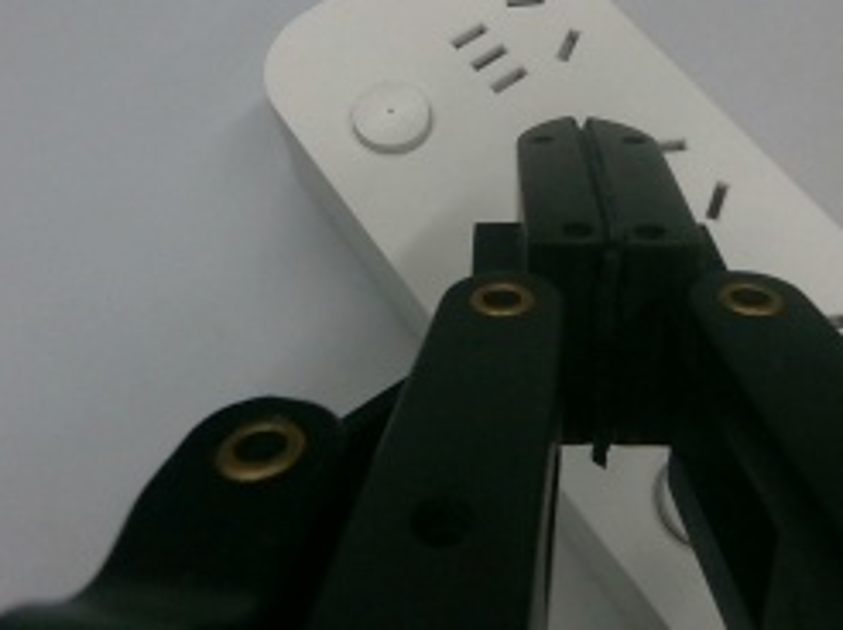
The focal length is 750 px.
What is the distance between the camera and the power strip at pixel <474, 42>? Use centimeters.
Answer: Roughly 14.5 centimeters.
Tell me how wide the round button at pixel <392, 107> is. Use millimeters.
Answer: Roughly 14 millimeters.
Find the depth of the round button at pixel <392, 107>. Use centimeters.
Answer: Roughly 13.6 centimeters.
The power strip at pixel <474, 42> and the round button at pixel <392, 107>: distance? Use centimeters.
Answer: Roughly 2.2 centimeters.
